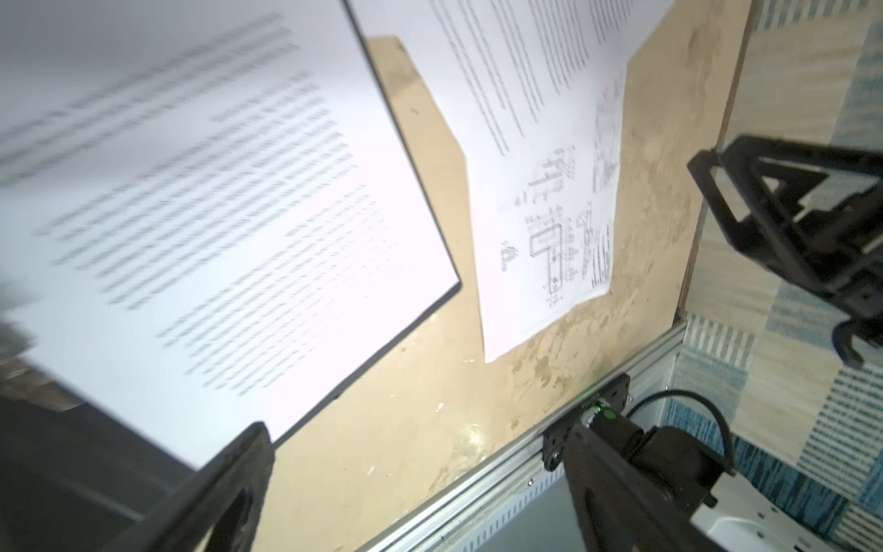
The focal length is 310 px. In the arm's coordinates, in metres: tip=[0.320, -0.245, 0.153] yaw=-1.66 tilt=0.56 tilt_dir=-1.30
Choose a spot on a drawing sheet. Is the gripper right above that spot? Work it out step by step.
Drawing sheet: at (519, 64)
Where the gripper would land: (322, 300)
Error right in the picture: about 0.161 m
Error up in the picture: about 0.154 m
Picture right, in the arm's axes = (cos(yaw), sin(yaw)) = (cos(-1.66), sin(-1.66)) = (-0.089, -0.996)
Picture up, in the arm's axes = (-sin(yaw), cos(yaw)) = (0.996, -0.089)
Move = error right * picture right + error up * picture up = 0.161 * (-0.089, -0.996) + 0.154 * (0.996, -0.089) = (0.139, -0.174) m
Target = tip + move = (0.320, -0.245) + (0.139, -0.174) = (0.459, -0.419) m
Distance to move = sqrt(0.139^2 + (-0.174)^2) = 0.223 m
Lined up (within 0.02 m)? 0.223 >= 0.02, so no
